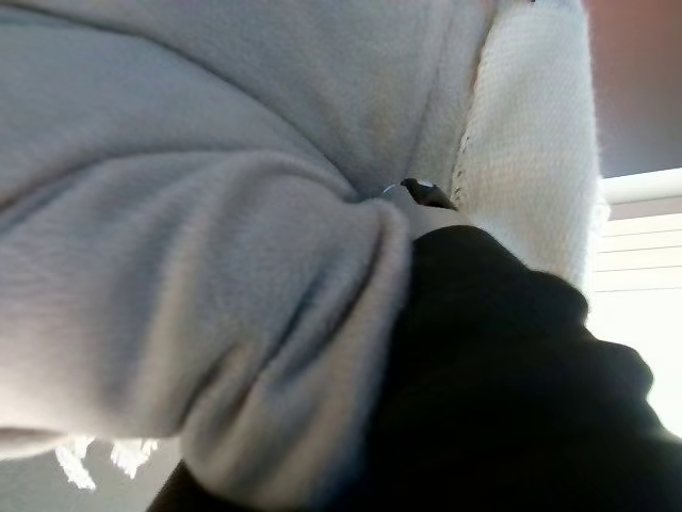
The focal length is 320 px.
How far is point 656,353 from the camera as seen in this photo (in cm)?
126.2

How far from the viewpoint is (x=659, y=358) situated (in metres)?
1.258
